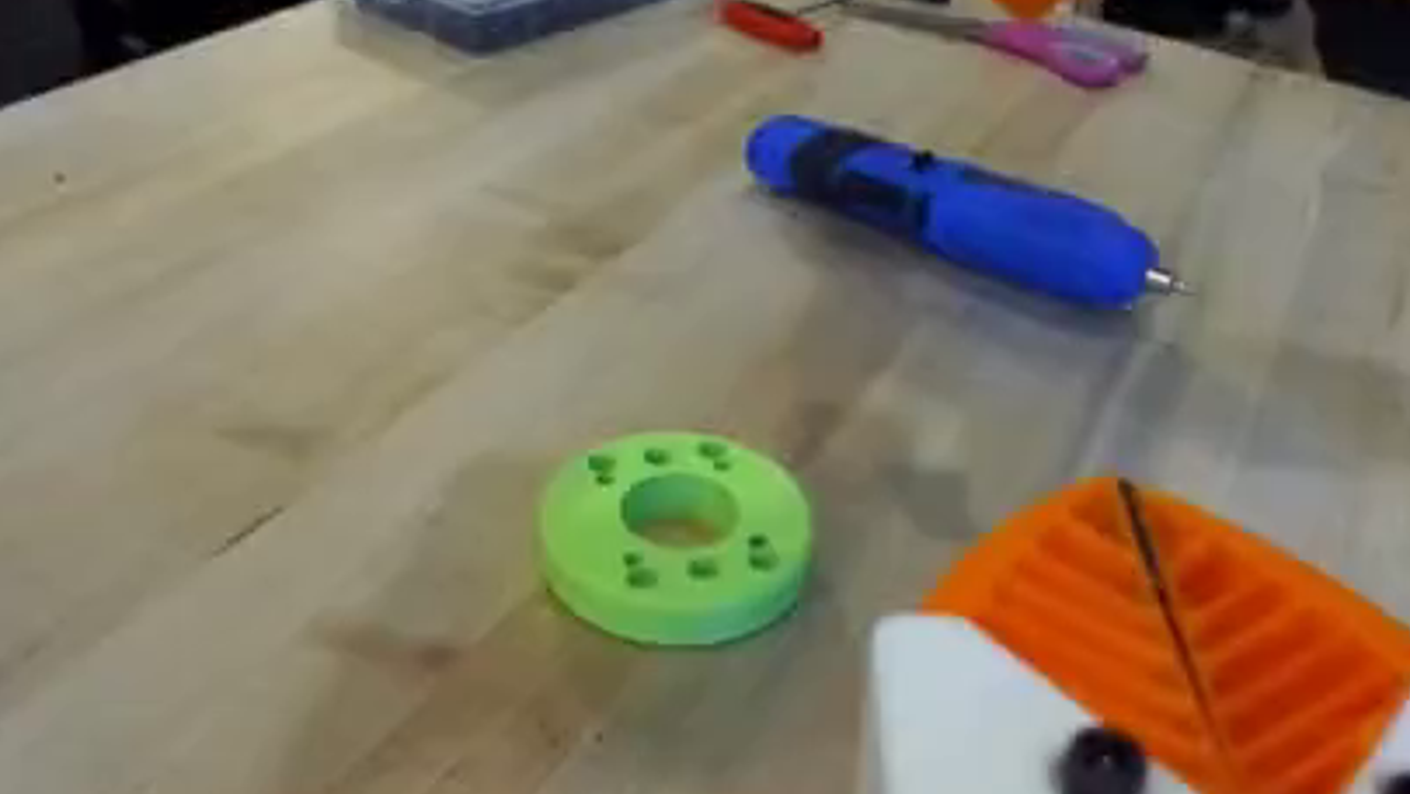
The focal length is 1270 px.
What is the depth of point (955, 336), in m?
0.556
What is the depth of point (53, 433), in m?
0.433
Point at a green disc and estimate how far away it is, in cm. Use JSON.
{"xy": [673, 513], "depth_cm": 43.0}
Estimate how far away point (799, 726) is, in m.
0.370
